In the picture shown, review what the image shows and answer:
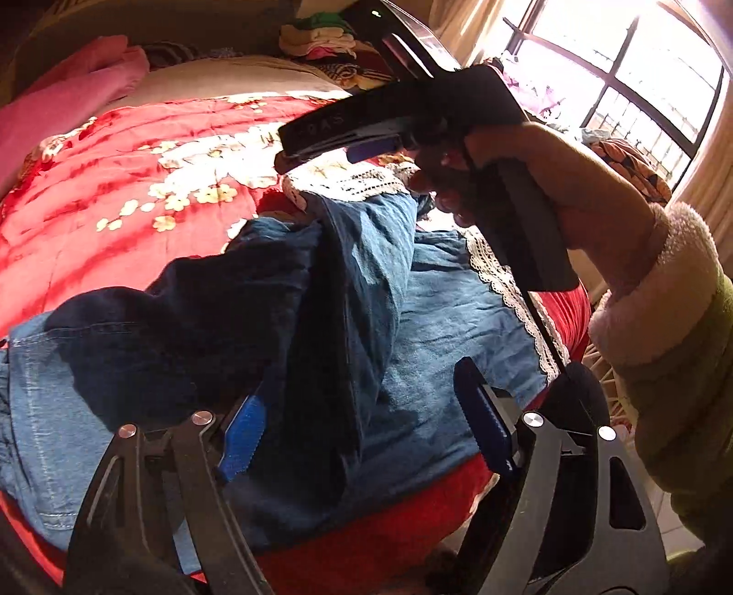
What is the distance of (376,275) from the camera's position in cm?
18.8

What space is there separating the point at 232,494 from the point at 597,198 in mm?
236

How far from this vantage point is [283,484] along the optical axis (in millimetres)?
117

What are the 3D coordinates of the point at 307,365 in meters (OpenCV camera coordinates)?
(-0.032, 0.041, 0.152)

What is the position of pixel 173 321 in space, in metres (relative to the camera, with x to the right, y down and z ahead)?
(-0.108, 0.017, 0.131)

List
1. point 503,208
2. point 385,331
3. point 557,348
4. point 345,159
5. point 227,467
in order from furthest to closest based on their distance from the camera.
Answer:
point 345,159
point 557,348
point 385,331
point 503,208
point 227,467

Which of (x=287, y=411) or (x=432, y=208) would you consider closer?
(x=287, y=411)

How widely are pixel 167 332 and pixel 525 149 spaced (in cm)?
21.2

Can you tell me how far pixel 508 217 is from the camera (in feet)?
0.454

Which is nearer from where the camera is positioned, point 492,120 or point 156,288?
point 492,120

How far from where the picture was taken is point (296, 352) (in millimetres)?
152

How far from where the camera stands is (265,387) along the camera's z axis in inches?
4.20

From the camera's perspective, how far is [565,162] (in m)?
0.102

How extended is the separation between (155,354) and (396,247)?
0.184 m

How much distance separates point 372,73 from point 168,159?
1.636 m

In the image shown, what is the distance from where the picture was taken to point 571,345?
1.062ft

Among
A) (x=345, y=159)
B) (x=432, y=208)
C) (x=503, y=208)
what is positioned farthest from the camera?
(x=345, y=159)

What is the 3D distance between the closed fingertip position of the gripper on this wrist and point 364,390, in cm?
3.4

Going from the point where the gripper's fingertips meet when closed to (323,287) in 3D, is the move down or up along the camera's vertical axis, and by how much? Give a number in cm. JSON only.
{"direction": "up", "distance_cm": 3.8}

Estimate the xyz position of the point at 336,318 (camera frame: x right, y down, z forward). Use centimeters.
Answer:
(-1.7, 1.5, 16.2)

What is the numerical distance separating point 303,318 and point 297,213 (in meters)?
0.138

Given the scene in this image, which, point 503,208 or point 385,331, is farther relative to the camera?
point 385,331

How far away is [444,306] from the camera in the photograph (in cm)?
23.4

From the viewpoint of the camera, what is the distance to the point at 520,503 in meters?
0.042

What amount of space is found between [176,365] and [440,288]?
0.717ft

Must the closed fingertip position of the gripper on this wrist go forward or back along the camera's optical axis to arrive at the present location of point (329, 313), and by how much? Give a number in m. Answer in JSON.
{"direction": "forward", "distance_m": 0.034}

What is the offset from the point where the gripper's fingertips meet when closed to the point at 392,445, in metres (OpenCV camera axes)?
(0.016, 0.054, 0.015)
